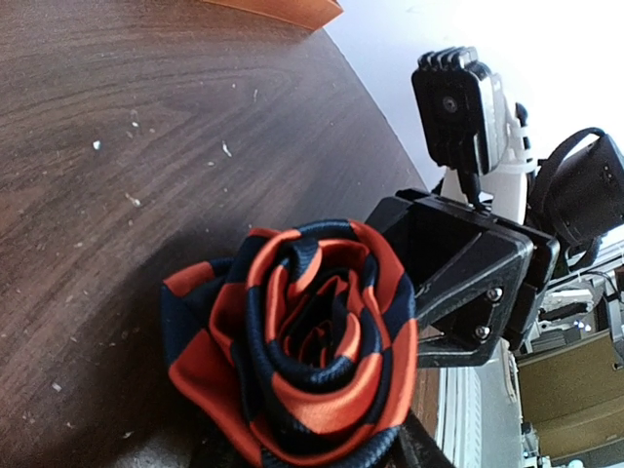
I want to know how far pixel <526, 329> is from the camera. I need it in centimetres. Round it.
I'd estimate 14 centimetres.
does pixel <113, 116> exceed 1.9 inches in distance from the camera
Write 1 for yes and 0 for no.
1
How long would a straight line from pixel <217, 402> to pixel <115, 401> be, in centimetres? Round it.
roughly 3 centimetres
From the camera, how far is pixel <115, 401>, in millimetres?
Pixel <115, 401> sits about 70 millimetres away.
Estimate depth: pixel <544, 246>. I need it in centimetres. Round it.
It's roughly 13 centimetres from the lens.
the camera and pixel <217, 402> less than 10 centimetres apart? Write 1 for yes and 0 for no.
1
